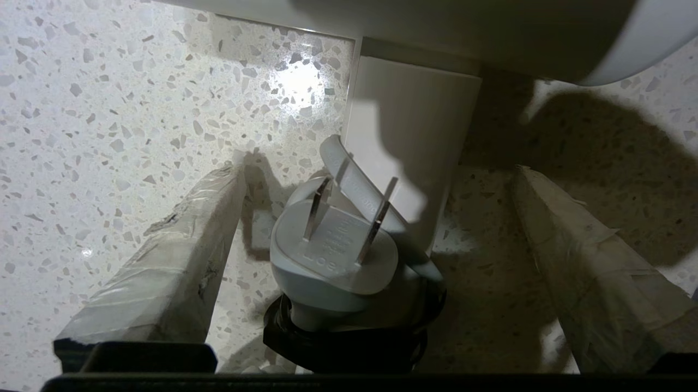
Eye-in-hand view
Tell me how far into the scene the spot at (677,153) sits, measured from the camera. Report lengths in inches. A rough figure will do. Write numbers in words. Answer: five inches
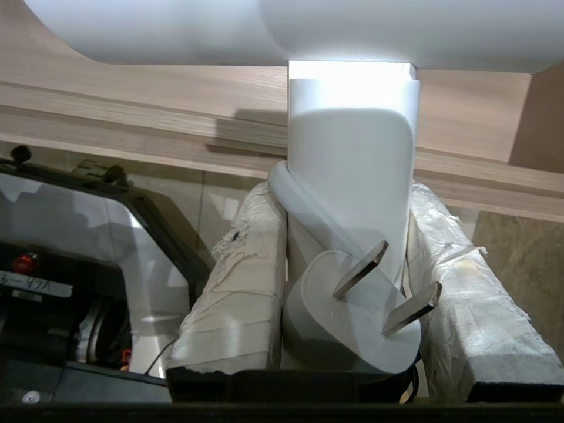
Tell me how far into the scene the spot at (558,131) sits, measured from the camera. Report lengths in inches. A rough figure will do. Write numbers in words. Answer: fifteen inches
